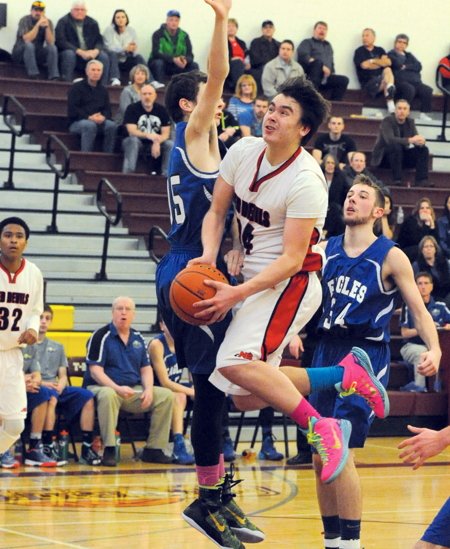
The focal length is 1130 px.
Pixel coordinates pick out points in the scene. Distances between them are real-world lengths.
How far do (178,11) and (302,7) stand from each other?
2.18 m

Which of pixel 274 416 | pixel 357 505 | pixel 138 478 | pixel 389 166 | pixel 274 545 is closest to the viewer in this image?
pixel 357 505

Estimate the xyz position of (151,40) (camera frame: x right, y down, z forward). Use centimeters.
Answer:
(-100, -322, 1543)

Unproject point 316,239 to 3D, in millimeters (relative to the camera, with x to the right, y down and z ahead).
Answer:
(403, -157, 4989)

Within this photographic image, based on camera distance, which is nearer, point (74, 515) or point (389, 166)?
point (74, 515)

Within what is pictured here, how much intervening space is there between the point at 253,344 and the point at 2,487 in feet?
13.6

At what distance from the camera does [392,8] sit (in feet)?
57.6

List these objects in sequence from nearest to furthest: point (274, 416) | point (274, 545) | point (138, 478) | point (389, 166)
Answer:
point (274, 545)
point (138, 478)
point (274, 416)
point (389, 166)

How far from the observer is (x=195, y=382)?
17.0ft

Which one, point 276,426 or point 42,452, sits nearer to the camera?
point 42,452

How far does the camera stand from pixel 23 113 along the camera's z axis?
509 inches

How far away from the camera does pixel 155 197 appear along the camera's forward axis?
13.2 m

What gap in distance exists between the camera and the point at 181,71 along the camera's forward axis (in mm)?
14823

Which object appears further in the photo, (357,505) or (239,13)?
(239,13)

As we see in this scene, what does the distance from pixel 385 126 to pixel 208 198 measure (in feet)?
31.8

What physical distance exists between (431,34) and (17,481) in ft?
38.4

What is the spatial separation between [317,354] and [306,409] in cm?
95

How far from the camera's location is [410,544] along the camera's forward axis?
21.6 ft

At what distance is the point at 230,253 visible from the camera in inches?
200

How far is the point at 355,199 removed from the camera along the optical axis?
229 inches

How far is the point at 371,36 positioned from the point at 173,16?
3400 mm

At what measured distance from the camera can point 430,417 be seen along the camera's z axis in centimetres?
1134

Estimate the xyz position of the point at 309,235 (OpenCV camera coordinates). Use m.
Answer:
(0.37, -0.17, 4.86)
